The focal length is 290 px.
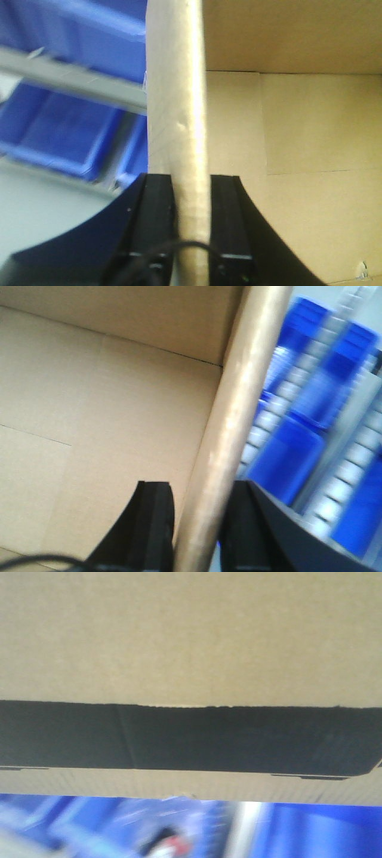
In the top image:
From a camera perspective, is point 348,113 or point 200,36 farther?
point 348,113

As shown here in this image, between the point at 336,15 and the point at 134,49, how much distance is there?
13.20 inches

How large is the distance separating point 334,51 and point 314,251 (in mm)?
214

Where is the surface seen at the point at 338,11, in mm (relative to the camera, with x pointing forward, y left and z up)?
(238, -123, 95)

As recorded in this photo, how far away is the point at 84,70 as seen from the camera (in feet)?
2.04

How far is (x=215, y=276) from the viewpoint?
7.5 centimetres

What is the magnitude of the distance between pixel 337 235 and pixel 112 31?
1.369 feet

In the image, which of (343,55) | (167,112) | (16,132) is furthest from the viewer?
(16,132)

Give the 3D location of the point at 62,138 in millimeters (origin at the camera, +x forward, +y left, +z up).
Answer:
(936, 387, -27)

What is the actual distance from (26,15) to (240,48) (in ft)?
1.31

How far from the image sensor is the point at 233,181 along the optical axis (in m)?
0.10

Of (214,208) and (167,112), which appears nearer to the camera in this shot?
(214,208)

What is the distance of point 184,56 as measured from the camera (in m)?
0.11

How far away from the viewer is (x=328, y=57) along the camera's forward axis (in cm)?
32.1

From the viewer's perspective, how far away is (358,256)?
0.33m

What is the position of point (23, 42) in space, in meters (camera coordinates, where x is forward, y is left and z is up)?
(0.591, 0.321, 0.173)

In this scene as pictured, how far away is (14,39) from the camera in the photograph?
583 mm

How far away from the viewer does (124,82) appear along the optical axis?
24.66 inches

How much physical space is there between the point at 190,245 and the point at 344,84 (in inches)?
14.06

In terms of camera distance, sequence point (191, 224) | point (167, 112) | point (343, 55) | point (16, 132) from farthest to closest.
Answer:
point (16, 132), point (343, 55), point (167, 112), point (191, 224)

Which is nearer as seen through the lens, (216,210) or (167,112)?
(216,210)

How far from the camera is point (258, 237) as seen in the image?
3.04 inches
